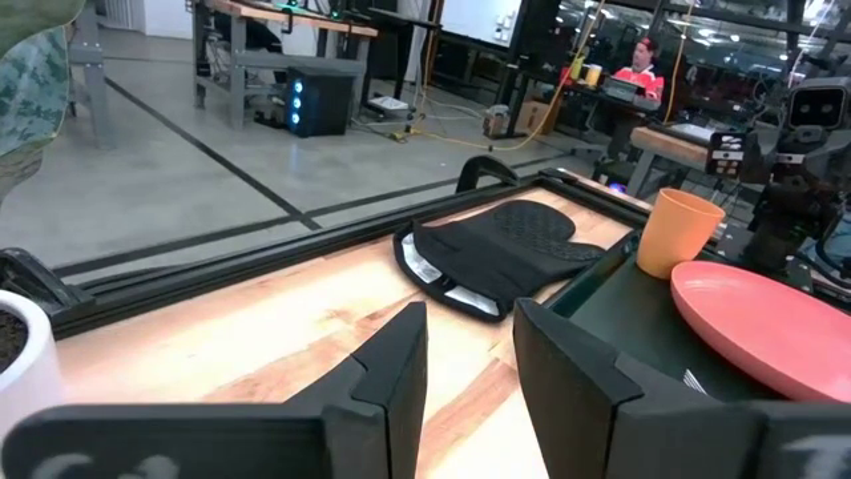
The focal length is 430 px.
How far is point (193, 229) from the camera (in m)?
2.004
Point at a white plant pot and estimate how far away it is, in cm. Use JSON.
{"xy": [31, 378], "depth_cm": 18.2}
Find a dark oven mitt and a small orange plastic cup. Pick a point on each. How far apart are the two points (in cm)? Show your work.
Dark oven mitt: pixel (483, 260), depth ≈ 45.3 cm
Small orange plastic cup: pixel (686, 217), depth ≈ 51.8 cm
Difference in the image plane ≈ 26.0 cm
Depth difference = 51.8 − 45.3 = 6.5 cm
Straight-line distance = √(difference in the image plane² + depth difference²) = √(26.0² + 6.5²) = 26.8 cm
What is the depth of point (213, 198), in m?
2.304
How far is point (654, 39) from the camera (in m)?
4.487
